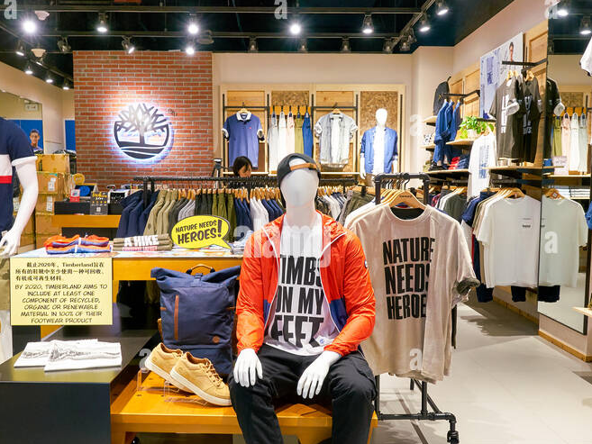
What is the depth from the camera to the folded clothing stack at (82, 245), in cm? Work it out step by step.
Edge pixels: (44, 245), (111, 244)
Physical span parallel to the image plane ~ 34.6 cm
Span in pixels = sqrt((111 - 44)**2 + (245 - 244)**2) = 67 px
Focal length ~ 680 px
Distance from the camera = focal length * physical span / span in pixels = 680 * 34.6 / 67 = 351.2 cm
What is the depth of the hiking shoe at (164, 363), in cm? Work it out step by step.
Edge pixels: (141, 368), (182, 351)
Physical span parallel to the image plane ~ 18.9 cm
Span in pixels = sqrt((182 - 141)**2 + (368 - 351)**2) = 44 px
Distance from the camera = focal length * physical span / span in pixels = 680 * 18.9 / 44 = 292.1 cm
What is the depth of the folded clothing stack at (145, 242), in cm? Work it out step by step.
Edge pixels: (113, 243), (172, 243)
Physical span parallel to the image plane ~ 30.3 cm
Span in pixels = 172 - 113 = 59 px
Distance from the camera = focal length * physical span / span in pixels = 680 * 30.3 / 59 = 349.2 cm
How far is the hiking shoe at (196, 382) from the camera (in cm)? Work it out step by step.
Edge pixels: (169, 372), (231, 401)
Physical span parallel to the image plane ~ 28.7 cm
Span in pixels = sqrt((231 - 169)**2 + (401 - 372)**2) = 68 px
Distance from the camera = focal length * physical span / span in pixels = 680 * 28.7 / 68 = 287.0 cm
